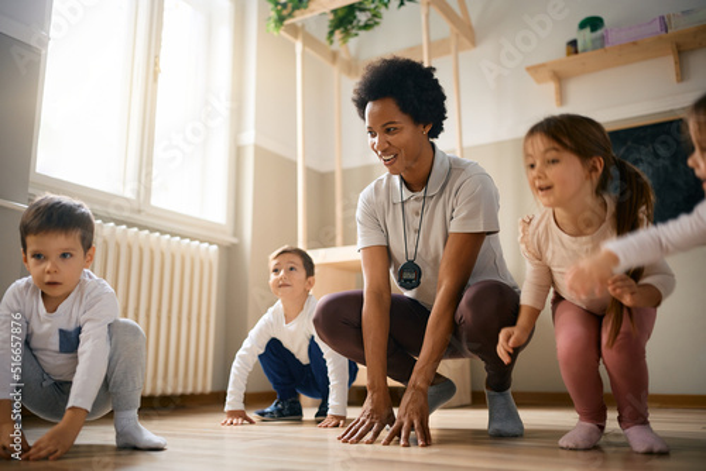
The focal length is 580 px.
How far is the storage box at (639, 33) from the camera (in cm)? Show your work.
Edges: (604, 40), (666, 23)
Physical size ≈ 28.8 cm
Size in the image = √((666 - 604)² + (40 - 23)²) = 64 px
Depth = focal length · physical size / size in the image = 580 · 28.8 / 64 = 261.0 cm
